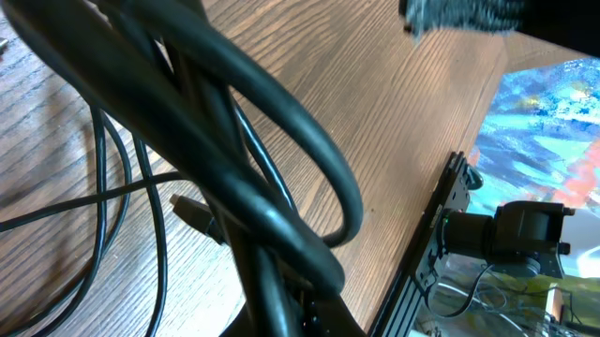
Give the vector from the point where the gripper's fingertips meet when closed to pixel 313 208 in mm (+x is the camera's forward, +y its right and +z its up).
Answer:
(223, 14, -7)

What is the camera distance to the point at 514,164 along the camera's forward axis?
0.974m

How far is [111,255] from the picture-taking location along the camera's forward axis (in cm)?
19.9

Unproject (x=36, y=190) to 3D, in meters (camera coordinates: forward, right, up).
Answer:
(0.174, -0.152, -0.012)

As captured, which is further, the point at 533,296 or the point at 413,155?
the point at 533,296

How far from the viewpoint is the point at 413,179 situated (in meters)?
0.451

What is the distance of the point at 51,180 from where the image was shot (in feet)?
0.583

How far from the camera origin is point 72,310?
184mm

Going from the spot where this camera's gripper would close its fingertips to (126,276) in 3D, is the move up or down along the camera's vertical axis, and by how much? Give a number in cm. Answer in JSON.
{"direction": "down", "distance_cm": 3.9}

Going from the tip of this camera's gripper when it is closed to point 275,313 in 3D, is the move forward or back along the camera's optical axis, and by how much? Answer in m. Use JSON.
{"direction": "back", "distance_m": 0.041}

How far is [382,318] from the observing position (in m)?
0.390

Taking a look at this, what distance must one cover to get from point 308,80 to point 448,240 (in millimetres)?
301

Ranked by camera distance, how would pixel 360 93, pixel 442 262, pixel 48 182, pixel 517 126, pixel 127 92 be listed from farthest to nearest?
pixel 517 126
pixel 442 262
pixel 360 93
pixel 48 182
pixel 127 92

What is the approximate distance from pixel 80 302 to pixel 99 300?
0.43 inches

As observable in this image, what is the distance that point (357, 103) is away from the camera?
0.364 m

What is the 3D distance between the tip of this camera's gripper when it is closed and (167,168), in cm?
16.2

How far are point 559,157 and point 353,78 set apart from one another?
33.99 inches

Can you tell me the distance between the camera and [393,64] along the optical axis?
1.360ft

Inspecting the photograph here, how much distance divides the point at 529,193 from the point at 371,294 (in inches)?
36.48

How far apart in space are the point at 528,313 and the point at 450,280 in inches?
14.48

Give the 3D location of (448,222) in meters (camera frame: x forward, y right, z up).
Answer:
(0.438, 0.213, -0.077)

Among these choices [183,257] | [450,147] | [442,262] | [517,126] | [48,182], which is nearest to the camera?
[48,182]

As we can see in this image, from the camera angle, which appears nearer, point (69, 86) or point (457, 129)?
point (69, 86)

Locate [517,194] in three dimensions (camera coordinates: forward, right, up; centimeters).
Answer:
(104.5, 74.7, -8.8)

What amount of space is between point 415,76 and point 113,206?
42.1 centimetres

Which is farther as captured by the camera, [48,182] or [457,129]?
[457,129]

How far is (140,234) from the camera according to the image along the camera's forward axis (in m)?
0.210
